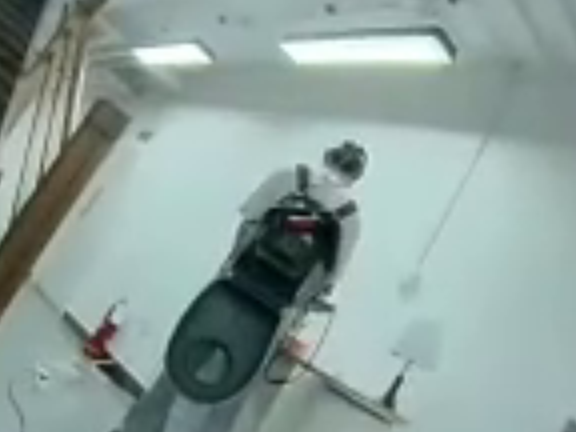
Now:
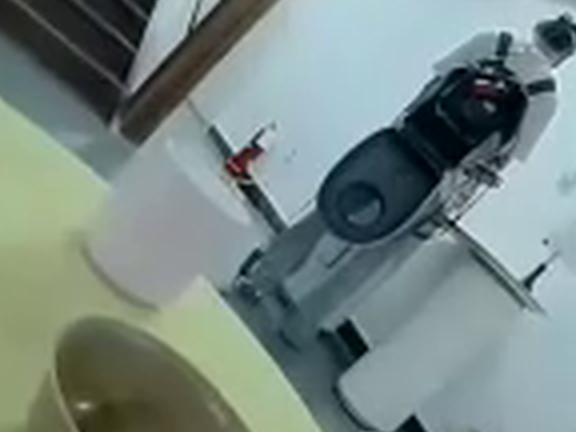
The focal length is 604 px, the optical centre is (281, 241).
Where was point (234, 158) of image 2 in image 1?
[91, 340]
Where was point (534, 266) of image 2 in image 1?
[390, 380]
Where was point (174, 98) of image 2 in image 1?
[5, 294]
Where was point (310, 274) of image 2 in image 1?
out of view
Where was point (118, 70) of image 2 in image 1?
out of view
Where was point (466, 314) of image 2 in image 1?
out of view
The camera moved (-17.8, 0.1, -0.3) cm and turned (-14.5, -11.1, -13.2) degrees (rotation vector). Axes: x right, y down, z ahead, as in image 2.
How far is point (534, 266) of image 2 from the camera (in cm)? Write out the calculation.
In image 1: (390, 380)
Lens distortion: too large to triangulate
Estimated depth ≈ 217.4 cm
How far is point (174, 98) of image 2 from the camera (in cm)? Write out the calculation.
In image 1: (5, 294)
Lens distortion: too large to triangulate
Estimated depth ≈ 257.0 cm
